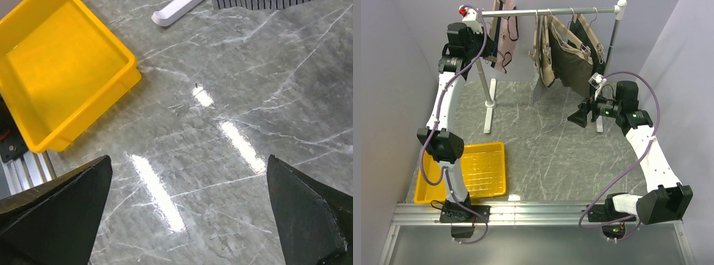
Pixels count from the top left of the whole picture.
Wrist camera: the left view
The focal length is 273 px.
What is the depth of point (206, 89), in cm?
49.1
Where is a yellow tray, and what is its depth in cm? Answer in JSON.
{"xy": [54, 68], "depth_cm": 61.2}
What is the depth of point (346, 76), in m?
0.433
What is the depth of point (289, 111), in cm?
43.8
